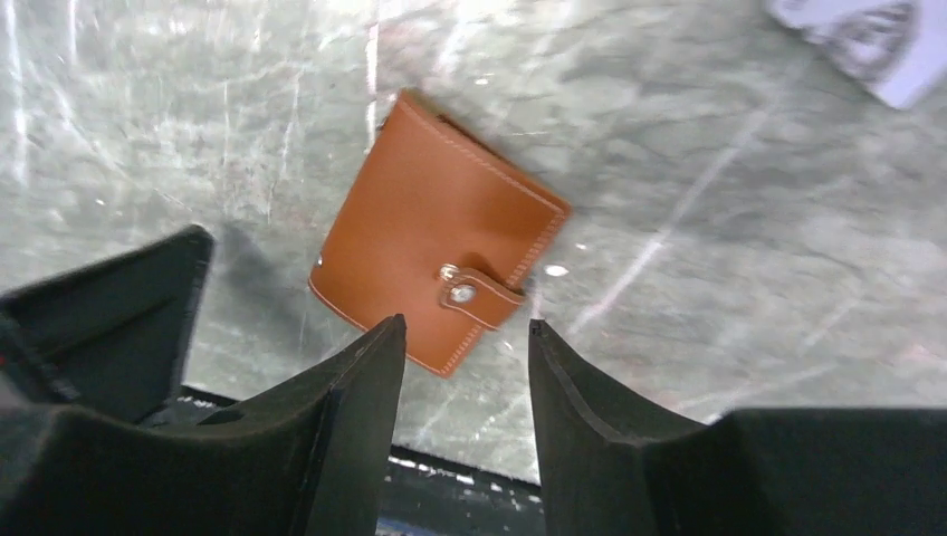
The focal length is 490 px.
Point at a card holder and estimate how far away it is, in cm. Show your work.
Pixel: (448, 223)
Opposite edges: (352, 188), (521, 290)
Size in the image = √((521 − 352)² + (290 − 188)²) = 197 px
Physical size ≈ 8.1 cm
Distance = focal length × physical size / size in the image = 490 × 8.1 / 197 = 20.1 cm
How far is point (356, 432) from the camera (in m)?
0.09
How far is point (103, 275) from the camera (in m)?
0.18
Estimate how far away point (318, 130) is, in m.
0.20
